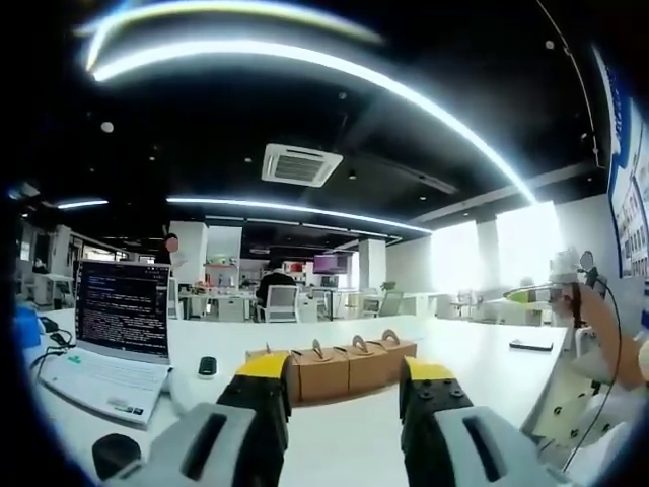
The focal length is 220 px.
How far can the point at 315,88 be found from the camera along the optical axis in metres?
1.710

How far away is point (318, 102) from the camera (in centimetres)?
192.7

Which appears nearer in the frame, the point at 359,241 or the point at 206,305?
the point at 206,305

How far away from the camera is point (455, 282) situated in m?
4.770

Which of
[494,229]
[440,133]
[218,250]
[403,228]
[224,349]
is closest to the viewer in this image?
[224,349]

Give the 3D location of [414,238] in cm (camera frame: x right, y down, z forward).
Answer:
(212.0, -61.4, 586.8)

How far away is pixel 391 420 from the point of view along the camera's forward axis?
0.275 m

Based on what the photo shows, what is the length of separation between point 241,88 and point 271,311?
2811mm

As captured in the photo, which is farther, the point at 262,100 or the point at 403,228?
the point at 403,228

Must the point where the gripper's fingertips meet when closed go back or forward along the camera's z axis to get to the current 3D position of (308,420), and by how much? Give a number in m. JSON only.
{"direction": "forward", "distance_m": 0.153}

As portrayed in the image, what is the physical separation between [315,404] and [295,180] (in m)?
2.963

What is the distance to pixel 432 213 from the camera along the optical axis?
4.849 meters

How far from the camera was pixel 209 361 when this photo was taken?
439 millimetres

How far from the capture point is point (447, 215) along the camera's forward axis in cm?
486.1

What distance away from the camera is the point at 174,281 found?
218.2 cm

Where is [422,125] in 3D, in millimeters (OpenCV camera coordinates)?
(1047, -1726, 2188)

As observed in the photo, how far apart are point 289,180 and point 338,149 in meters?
0.829

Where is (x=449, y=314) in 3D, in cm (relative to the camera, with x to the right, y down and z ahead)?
(257.7, 126.3, 446.2)

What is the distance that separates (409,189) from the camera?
3.850 m

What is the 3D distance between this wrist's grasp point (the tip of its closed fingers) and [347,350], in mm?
344

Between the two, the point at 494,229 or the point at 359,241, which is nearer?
the point at 494,229

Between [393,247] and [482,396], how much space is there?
625.7 centimetres

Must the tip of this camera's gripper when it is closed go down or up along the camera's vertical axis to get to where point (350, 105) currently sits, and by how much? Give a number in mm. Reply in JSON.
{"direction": "up", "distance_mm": 1823}

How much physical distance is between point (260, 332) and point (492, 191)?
4.741m

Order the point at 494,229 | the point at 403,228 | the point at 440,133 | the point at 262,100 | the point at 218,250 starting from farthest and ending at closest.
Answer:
1. the point at 403,228
2. the point at 494,229
3. the point at 218,250
4. the point at 440,133
5. the point at 262,100

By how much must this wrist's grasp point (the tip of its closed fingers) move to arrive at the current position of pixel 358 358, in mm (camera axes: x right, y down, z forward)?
(39, 146, 270)

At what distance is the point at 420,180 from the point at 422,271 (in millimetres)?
2805
